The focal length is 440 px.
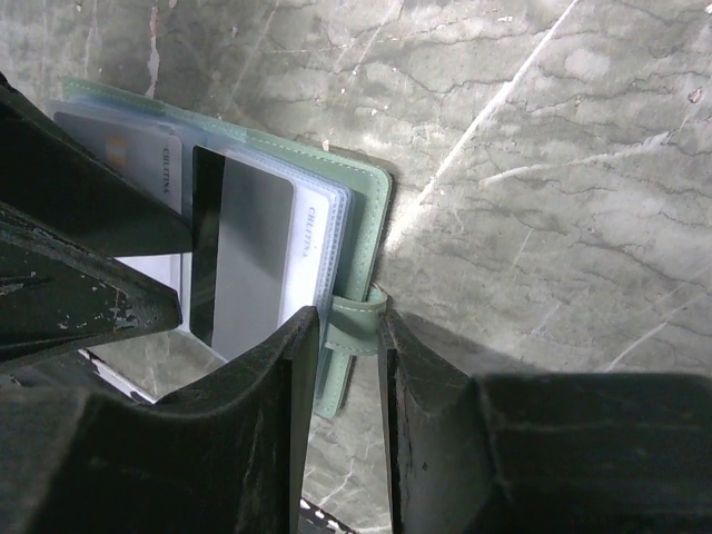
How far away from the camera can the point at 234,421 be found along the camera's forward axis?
5.7cm

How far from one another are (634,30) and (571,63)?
0.58 inches

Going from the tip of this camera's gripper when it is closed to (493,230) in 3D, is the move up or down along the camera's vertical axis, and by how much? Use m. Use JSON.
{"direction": "up", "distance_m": 0.027}

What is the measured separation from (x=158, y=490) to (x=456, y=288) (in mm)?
113

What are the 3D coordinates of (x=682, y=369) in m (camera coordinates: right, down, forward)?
(0.089, 0.030, 0.121)

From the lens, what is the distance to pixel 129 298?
129 mm

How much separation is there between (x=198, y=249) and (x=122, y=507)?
151mm

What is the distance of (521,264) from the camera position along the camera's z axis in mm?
132

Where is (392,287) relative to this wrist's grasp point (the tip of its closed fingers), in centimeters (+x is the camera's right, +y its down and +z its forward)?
(1.3, -0.9, 0.4)

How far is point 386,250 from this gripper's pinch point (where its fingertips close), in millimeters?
24

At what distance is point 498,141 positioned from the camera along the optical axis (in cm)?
12.4

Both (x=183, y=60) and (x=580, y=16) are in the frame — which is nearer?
(x=580, y=16)

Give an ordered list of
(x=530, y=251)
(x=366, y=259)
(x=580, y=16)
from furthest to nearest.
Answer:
(x=366, y=259) → (x=530, y=251) → (x=580, y=16)

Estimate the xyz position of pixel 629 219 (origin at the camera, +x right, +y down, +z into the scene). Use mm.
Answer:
(71, -12, 116)

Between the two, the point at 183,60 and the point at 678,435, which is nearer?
the point at 678,435

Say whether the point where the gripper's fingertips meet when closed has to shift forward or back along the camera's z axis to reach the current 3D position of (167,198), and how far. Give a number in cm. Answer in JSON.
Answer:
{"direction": "forward", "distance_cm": 2.5}

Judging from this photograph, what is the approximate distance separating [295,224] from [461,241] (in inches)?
2.15

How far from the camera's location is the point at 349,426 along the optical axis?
18.3cm

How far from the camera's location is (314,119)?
0.486 feet

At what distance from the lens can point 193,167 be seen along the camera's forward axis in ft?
0.546

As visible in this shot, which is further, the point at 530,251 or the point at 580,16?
the point at 530,251

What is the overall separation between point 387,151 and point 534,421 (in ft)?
0.387

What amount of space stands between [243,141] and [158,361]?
0.135 meters

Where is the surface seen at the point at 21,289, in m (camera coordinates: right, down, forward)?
(-0.094, 0.007, 0.118)

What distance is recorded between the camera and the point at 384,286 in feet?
0.509

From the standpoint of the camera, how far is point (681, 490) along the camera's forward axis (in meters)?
0.029

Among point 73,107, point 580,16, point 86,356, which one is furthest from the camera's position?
point 86,356
